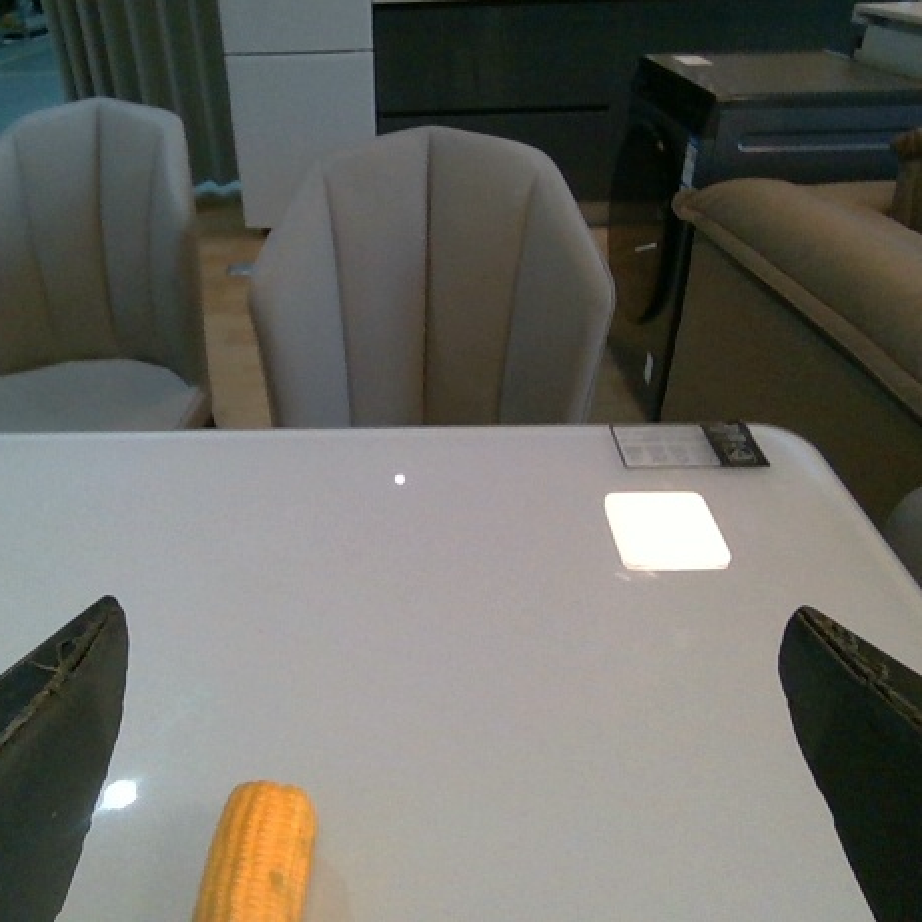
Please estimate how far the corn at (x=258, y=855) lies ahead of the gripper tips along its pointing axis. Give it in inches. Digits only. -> 5.8
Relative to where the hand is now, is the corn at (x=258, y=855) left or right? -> left
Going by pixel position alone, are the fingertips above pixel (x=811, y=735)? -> yes
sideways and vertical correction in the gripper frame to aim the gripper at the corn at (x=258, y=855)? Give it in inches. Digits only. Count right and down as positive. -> (-2.7, 10.8)
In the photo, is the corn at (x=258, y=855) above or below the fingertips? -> below
